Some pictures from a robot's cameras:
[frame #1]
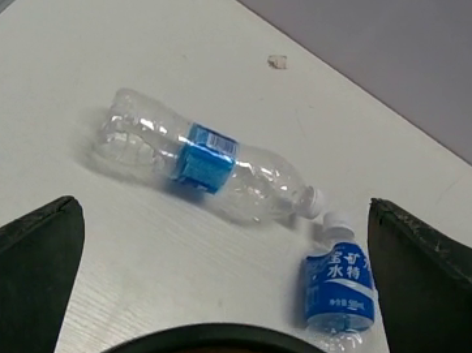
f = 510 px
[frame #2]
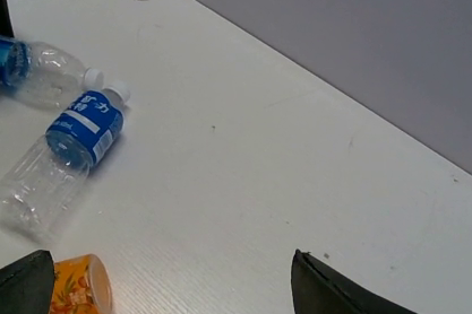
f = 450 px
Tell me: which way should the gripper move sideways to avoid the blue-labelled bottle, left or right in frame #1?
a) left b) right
b
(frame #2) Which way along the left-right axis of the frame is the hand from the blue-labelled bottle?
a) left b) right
b
